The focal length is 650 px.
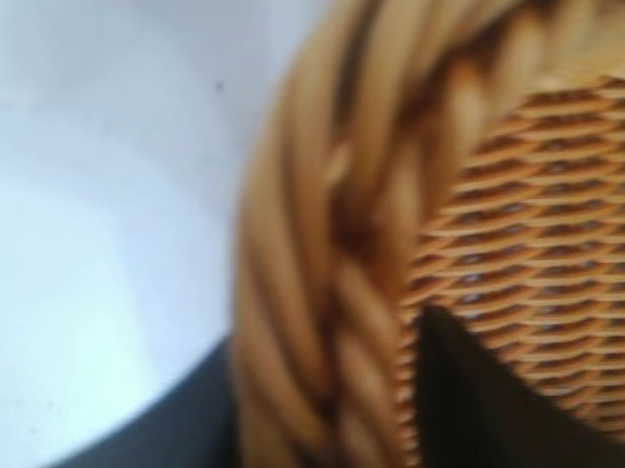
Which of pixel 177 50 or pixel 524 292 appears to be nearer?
pixel 177 50

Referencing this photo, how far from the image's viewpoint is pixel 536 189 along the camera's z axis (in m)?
0.147

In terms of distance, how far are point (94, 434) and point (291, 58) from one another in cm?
9.3

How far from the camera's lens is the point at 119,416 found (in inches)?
3.25

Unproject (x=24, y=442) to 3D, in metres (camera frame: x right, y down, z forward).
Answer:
(-0.066, 0.048, 0.157)

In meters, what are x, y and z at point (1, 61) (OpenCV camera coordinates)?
(-0.059, -0.033, 0.128)

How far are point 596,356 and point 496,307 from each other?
3.8cm

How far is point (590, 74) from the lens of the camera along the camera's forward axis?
0.142 metres

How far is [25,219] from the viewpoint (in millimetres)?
139

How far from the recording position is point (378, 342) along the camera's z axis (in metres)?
0.148

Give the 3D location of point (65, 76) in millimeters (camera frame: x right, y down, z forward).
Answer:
(-49, -31, 132)

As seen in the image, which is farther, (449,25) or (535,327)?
(535,327)

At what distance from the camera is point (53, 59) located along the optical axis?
130mm

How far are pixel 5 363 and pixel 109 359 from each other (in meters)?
0.021

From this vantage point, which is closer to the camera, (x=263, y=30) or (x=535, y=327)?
(x=263, y=30)

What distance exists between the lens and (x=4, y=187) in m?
0.136

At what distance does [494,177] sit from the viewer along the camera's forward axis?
0.145 meters

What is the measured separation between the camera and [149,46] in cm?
13.4

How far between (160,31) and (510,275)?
0.097 meters

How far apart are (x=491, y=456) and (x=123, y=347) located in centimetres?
9.2
